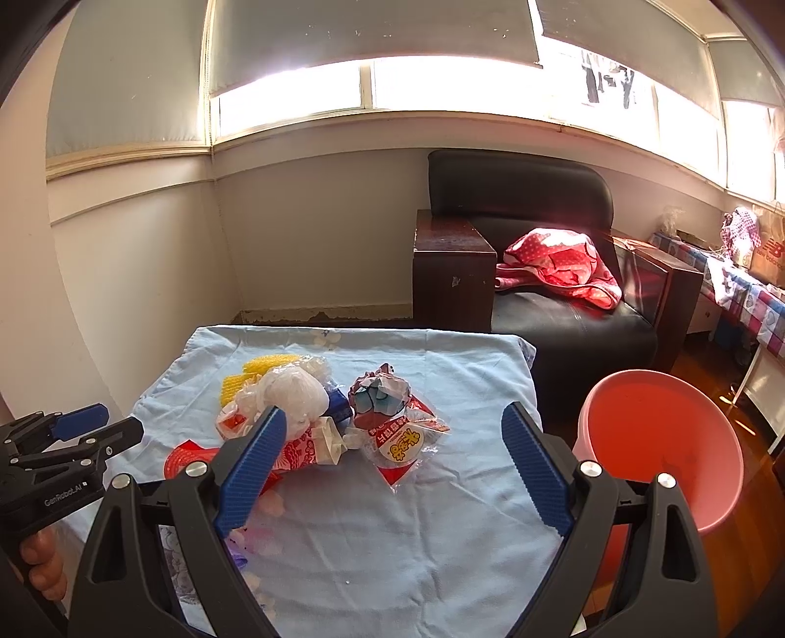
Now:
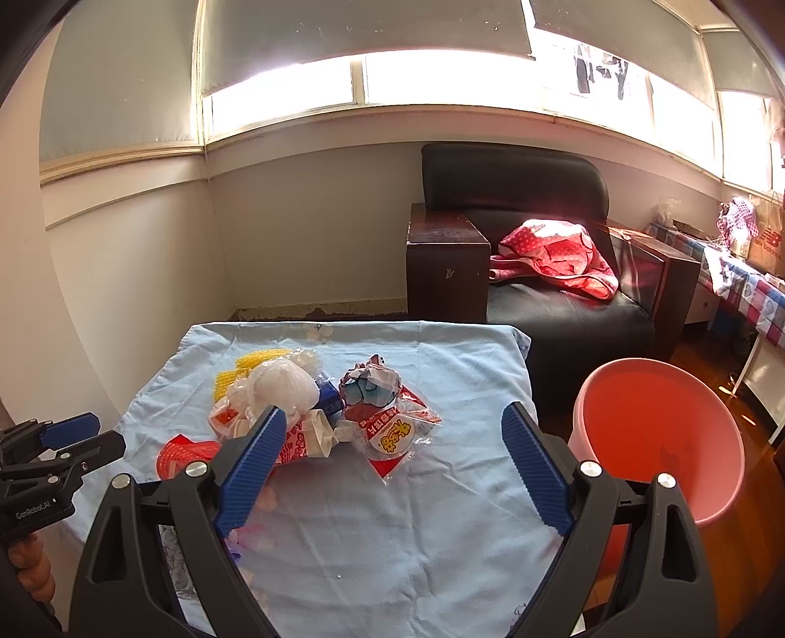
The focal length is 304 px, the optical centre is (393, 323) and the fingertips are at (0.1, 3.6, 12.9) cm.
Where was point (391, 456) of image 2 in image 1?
[400, 465]
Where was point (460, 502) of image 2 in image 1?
[467, 510]
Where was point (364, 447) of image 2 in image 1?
[372, 455]
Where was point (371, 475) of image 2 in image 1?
[379, 482]
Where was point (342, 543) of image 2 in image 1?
[351, 549]
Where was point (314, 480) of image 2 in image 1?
[323, 487]
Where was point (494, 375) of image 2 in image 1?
[500, 384]
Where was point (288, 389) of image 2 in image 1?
[299, 396]
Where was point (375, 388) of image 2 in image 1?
[386, 398]
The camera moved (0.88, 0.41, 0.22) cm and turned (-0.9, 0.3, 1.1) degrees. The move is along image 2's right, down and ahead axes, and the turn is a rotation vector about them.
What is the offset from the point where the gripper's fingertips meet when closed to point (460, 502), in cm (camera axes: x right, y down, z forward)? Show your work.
Match in image 1: (467, 510)
Lens distortion: too large to triangulate
Depth by eye ≈ 20.7 cm
Right of the camera ≈ 5.3 cm
Down from the camera ≈ 14.2 cm
Offset = (right, down, depth) - fingertips = (5.3, 14.2, 20.7) - (0.1, 3.6, 12.9) = (5.2, 10.6, 7.8) cm
If I closed now, would that point be between the fingertips? no
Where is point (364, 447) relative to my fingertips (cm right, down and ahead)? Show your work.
Match in image 1: (372, 455)
Lens distortion: too large to triangulate
Depth by eye ≈ 24.1 cm
Right of the camera ≈ -2.5 cm
Down from the camera ≈ 10.5 cm
Offset = (right, down, depth) - fingertips = (-2.5, 10.5, 24.1) - (0.1, 3.6, 12.9) = (-2.6, 6.9, 11.2) cm
If I closed now, would that point be between the fingertips? no
